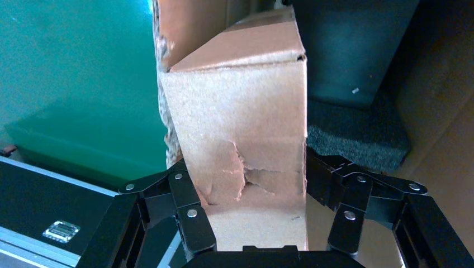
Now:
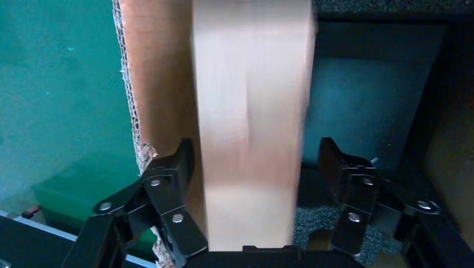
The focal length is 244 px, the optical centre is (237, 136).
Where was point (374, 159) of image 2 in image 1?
[355, 90]
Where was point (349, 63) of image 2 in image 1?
out of view
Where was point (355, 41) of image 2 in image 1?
out of view
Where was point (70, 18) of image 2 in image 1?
out of view
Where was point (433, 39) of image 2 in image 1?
out of view
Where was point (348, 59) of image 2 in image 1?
out of view
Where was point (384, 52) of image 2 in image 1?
out of view
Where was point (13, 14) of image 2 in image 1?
out of view
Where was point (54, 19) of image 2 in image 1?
out of view
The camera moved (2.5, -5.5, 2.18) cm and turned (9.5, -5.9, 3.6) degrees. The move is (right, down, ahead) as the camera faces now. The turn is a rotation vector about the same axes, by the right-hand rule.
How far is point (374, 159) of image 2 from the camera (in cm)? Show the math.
In image 1: (355, 90)
Lens distortion: small
With the camera's turn undone = (355, 90) rotated by (-9.5, 5.9, -3.6) degrees = (383, 121)
Disparity in y = 121 - 159 = -38 px
Pixels from centre = 121 - 136 = -15 px
Depth = (focal length · move down - pixels from centre · move ahead) / disparity = (244 · (-5.5) - (-15) · 2.18) / (-38) = (-1342 - (-32.7)) / (-38) = -1309.3 / (-38) = 34.5 cm
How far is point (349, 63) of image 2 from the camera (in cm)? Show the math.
In image 1: out of view, so can't triangulate
Estimated depth ≈ 30.6 cm
